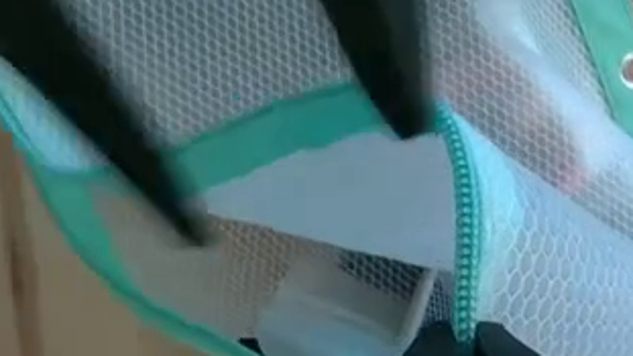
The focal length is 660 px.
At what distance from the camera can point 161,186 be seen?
0.317ft

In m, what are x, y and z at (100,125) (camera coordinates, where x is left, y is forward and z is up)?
(0.028, 0.094, 0.007)

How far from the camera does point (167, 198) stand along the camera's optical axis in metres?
0.097

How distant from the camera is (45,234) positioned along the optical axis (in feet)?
0.913

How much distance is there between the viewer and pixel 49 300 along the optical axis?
0.269 meters

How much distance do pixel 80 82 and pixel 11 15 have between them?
0.036 feet

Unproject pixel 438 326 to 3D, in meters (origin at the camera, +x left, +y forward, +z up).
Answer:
(-0.019, 0.100, -0.023)

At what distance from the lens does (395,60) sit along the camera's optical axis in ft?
0.342

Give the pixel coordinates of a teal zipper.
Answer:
[461, 220]

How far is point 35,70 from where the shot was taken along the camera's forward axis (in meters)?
0.091

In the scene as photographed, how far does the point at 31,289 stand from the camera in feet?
0.890

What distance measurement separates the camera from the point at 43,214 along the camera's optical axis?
0.923ft
